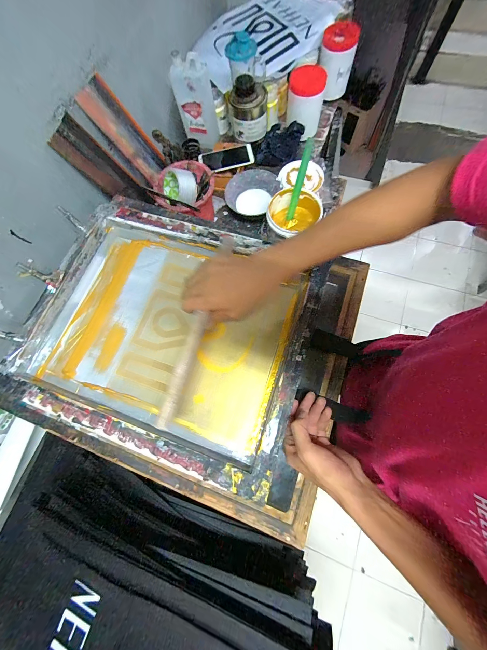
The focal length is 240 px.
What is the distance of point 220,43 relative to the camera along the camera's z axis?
70.3cm

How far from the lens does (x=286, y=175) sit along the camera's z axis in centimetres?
69.3

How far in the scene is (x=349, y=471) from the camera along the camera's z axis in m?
0.295

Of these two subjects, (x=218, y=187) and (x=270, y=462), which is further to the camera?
(x=218, y=187)

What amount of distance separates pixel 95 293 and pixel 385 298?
4.778ft

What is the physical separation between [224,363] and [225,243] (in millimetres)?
202

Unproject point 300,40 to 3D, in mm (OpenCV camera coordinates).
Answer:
(167, -832, 688)

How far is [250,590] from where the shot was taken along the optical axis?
339 millimetres

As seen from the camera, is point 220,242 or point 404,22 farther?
point 404,22

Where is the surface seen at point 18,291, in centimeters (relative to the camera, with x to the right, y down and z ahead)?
(-49.9, -7.4, 52.3)

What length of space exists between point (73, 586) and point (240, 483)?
0.325 meters

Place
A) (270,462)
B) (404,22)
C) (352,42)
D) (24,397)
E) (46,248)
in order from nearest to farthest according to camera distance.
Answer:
(270,462)
(24,397)
(46,248)
(352,42)
(404,22)

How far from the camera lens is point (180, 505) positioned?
0.460 m

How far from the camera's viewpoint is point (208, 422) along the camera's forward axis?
1.285 feet

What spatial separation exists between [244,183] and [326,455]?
689mm

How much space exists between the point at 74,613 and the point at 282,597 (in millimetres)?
319

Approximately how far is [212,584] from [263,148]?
98.8 cm

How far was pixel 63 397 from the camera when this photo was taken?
38.9 cm

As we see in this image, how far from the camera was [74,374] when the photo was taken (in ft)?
1.404

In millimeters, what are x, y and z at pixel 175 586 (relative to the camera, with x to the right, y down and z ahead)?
(-92, 354, 319)

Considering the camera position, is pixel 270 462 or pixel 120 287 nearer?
pixel 270 462

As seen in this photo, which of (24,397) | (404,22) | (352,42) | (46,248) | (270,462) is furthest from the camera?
(404,22)

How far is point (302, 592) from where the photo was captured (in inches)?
14.37
